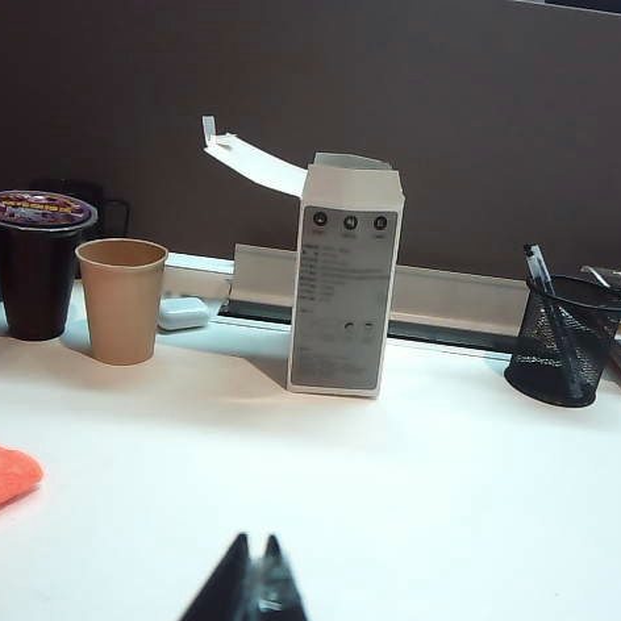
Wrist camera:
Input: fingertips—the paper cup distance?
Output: 42.1 cm
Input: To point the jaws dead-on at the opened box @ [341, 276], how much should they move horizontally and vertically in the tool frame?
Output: right by 2.7 cm and down by 11.9 cm
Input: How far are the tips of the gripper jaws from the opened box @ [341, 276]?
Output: 37.9 cm
